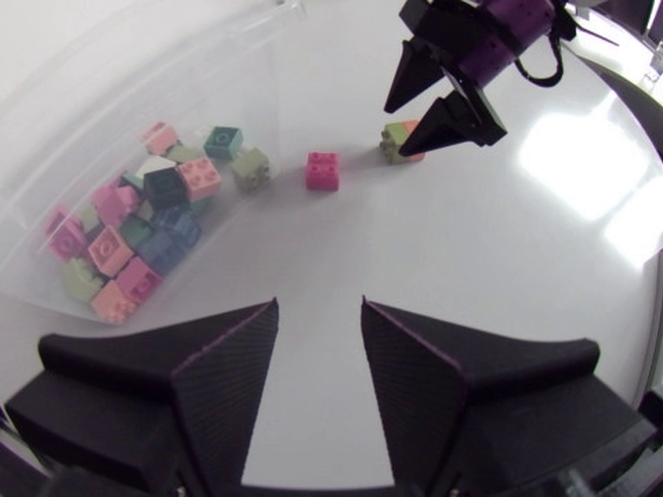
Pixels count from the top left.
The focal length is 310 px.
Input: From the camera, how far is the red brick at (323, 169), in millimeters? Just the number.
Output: 287
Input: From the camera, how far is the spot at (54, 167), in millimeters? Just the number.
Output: 95
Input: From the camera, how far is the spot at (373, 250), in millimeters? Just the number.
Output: 274
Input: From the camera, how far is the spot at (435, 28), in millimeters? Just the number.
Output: 178
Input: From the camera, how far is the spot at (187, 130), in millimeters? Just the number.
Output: 156
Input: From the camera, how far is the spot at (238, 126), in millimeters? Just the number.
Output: 197
